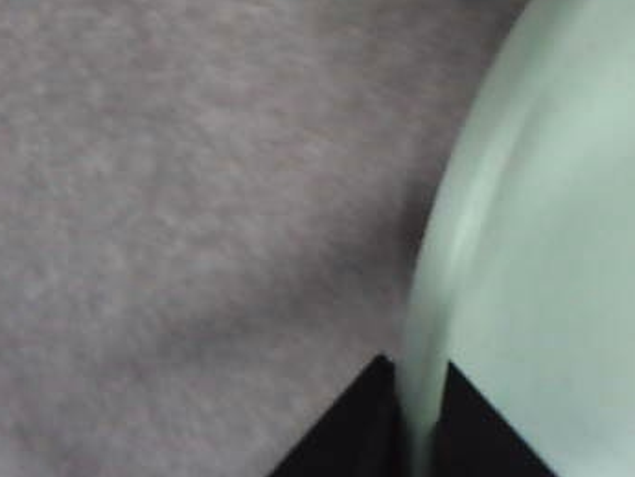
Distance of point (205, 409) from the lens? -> 19.8 cm
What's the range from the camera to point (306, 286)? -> 19.2 cm
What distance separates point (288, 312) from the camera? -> 19.4 cm
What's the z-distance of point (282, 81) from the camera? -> 17.8 cm
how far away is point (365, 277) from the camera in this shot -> 19.4 cm
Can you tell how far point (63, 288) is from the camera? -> 18.6 cm
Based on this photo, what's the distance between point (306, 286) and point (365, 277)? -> 1.4 cm
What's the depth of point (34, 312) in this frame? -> 18.6 cm
